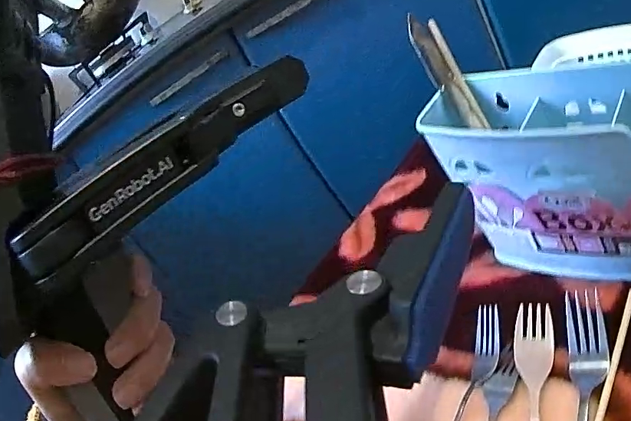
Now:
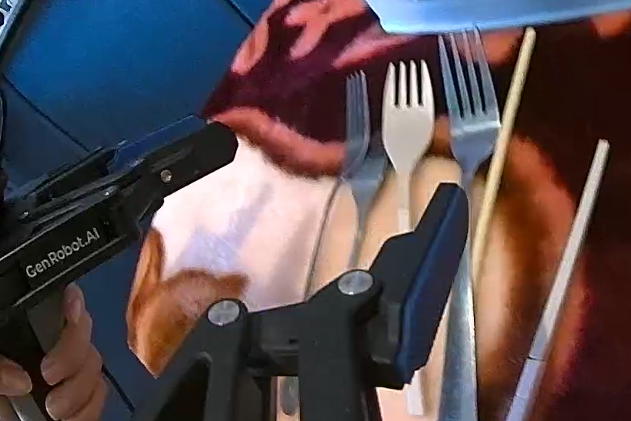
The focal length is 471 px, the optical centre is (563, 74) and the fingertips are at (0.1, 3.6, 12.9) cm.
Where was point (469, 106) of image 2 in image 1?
[585, 345]
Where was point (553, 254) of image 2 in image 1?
out of view
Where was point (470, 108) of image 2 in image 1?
[586, 346]
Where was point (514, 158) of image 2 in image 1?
[620, 385]
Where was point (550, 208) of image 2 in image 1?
out of view
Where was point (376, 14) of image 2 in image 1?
[492, 245]
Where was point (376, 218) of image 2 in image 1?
[507, 418]
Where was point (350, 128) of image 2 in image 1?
[479, 345]
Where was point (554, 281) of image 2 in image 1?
out of view
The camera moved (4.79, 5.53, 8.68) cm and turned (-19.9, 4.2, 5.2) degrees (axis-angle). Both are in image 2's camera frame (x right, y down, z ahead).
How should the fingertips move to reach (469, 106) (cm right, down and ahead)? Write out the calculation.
Same point in image 1: (585, 345)
Lens distortion: too large to triangulate
Depth: about 21.5 cm
Right of the camera = (x - centre x) * depth / focal length = (469 - 563) * 21.5 / 471 = -4.3 cm
Down from the camera = (y - centre y) * depth / focal length = (106 - 74) * 21.5 / 471 = 1.5 cm
From the fingertips = (right, down, depth) - fingertips = (-4.3, 1.5, 21.5) - (0.1, 3.6, 12.9) = (-4.4, -2.1, 8.6) cm
Is that point where the fingertips would close? no
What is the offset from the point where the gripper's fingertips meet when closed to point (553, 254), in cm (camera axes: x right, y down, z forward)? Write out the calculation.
Same point in image 1: out of view, so can't triangulate
Depth: about 16.6 cm
Right of the camera: about -0.4 cm
Down from the camera: about 6.7 cm
From the fingertips = (right, down, depth) - fingertips = (-0.4, 6.7, 16.6) - (0.1, 3.6, 12.9) = (-0.5, 3.1, 3.7) cm
Is that point where the fingertips would close? no
